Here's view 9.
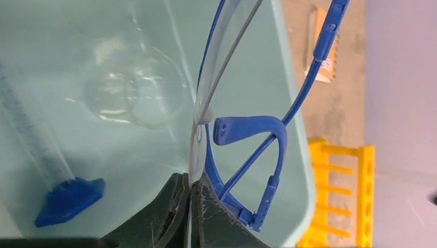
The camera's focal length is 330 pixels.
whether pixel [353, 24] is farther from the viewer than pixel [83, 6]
Yes
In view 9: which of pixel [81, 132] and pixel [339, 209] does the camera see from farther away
Pixel [339, 209]
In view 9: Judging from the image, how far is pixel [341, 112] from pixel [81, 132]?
19.9 inches
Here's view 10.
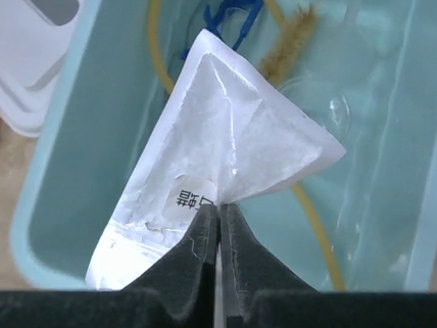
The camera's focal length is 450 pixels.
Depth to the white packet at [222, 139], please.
5.6 inches
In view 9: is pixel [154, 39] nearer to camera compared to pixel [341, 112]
Yes
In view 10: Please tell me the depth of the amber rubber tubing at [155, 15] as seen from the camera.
12.4 inches
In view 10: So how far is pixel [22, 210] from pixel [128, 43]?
5.0 inches
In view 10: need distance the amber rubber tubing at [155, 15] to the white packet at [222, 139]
8.1 inches
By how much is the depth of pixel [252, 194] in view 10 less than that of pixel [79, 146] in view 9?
5.3 inches
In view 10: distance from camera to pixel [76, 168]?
10.6 inches
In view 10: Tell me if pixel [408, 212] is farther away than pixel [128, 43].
No
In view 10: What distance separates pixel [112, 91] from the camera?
11.5 inches
